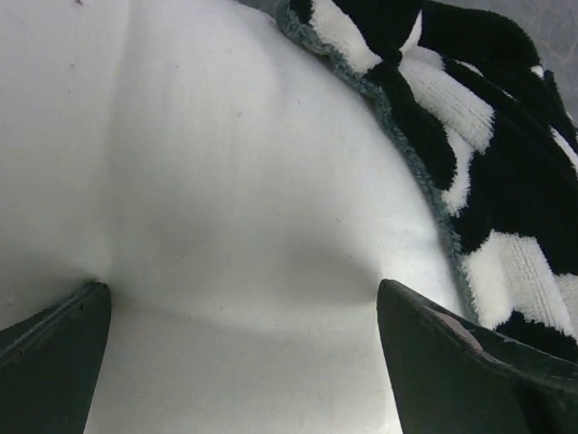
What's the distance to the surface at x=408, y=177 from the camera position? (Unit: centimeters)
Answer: 17.3 centimeters
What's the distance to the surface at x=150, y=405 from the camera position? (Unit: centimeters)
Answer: 13.9 centimeters
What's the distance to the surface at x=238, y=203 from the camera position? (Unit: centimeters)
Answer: 14.5 centimeters
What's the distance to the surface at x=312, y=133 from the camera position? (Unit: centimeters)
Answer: 15.7 centimeters
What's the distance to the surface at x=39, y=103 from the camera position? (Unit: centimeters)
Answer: 12.4 centimeters
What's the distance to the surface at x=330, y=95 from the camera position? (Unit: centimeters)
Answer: 16.5 centimeters
